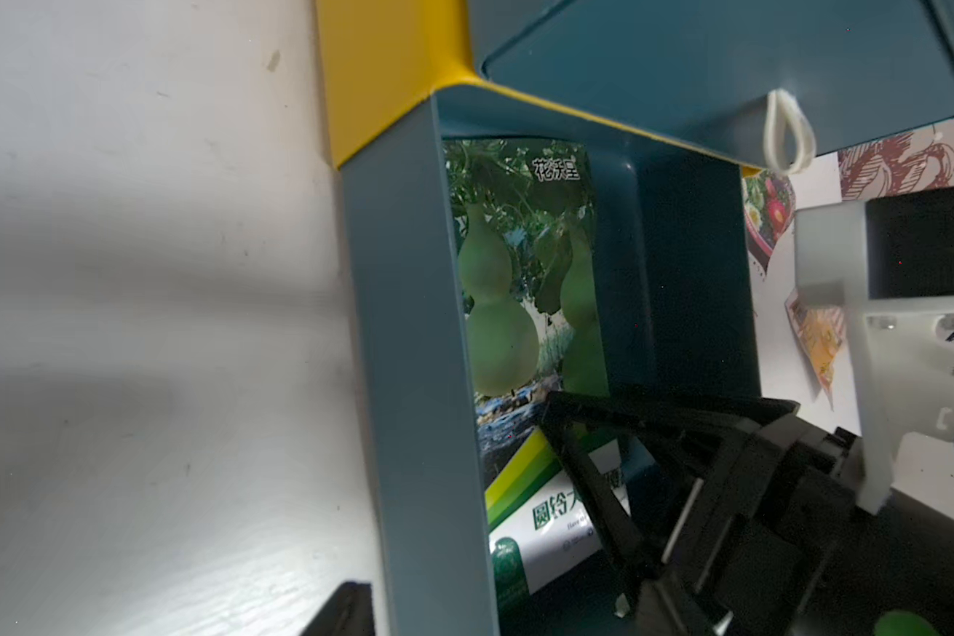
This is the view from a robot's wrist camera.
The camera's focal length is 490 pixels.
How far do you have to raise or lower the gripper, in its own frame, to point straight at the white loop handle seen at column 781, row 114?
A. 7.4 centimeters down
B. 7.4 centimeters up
B. 7.4 centimeters up
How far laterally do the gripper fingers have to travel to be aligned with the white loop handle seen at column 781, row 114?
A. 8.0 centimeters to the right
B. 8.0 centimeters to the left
A. 8.0 centimeters to the right
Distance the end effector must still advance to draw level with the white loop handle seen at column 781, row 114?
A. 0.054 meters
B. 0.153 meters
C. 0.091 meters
C. 0.091 meters
